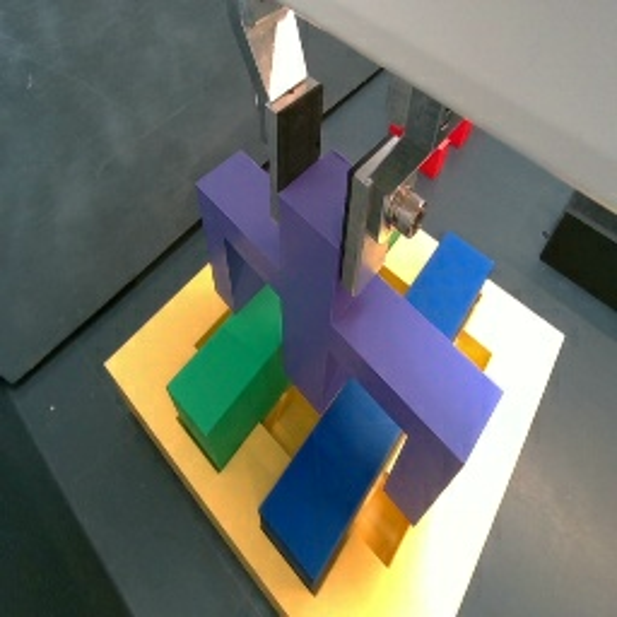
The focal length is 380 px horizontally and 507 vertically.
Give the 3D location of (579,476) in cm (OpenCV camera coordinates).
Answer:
(20.8, 9.2, 27.9)

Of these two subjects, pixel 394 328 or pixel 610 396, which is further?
pixel 610 396

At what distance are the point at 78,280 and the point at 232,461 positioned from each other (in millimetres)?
194

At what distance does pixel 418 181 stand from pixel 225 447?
329 millimetres

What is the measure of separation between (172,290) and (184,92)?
14.6 centimetres

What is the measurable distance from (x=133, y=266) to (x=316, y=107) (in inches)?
10.17

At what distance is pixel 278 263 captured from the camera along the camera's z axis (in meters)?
0.17

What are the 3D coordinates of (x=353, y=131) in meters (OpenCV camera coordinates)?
(0.065, -0.169, 0.471)

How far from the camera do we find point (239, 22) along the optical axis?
0.11 m

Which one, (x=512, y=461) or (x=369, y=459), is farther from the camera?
(x=512, y=461)

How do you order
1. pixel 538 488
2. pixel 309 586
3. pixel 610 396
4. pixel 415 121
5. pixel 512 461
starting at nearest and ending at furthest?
pixel 415 121 → pixel 309 586 → pixel 512 461 → pixel 538 488 → pixel 610 396

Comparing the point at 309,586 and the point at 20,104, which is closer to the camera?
the point at 309,586

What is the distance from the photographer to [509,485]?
274 millimetres

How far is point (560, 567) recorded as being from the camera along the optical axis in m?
0.25

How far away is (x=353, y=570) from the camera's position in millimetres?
196

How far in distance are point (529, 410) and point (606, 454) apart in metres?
0.10

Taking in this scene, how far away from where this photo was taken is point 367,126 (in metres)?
0.48

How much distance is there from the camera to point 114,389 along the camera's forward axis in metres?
0.30

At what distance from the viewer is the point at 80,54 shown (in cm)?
31.2

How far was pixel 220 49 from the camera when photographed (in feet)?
1.26

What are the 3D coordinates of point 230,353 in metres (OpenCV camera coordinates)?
(-0.039, 0.017, 0.207)

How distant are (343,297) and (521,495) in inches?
8.39

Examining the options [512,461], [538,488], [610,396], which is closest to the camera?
[512,461]
